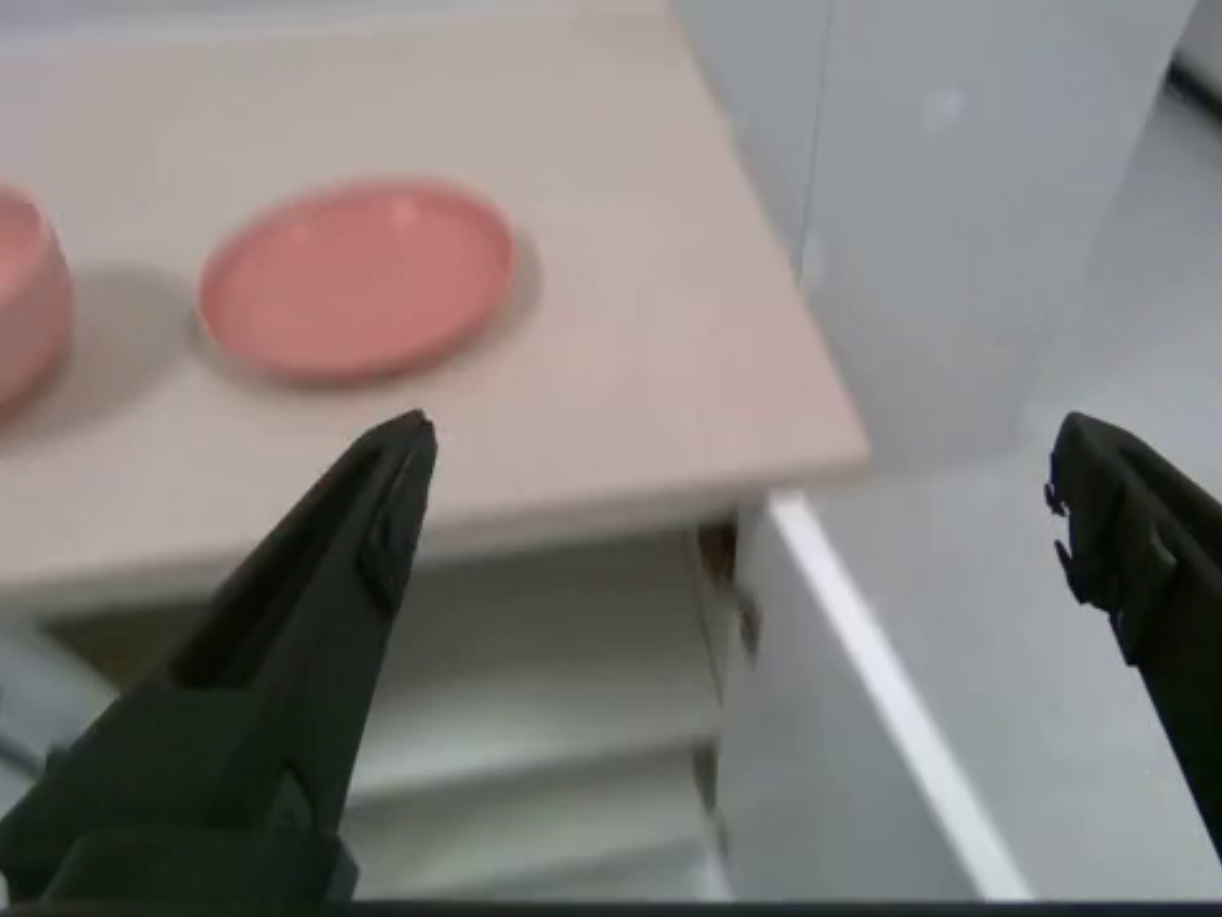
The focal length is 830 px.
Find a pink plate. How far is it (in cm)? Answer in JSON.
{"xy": [367, 271], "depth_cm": 47.0}
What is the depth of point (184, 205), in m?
0.526
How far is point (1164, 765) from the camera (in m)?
1.055
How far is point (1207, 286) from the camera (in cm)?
167.4
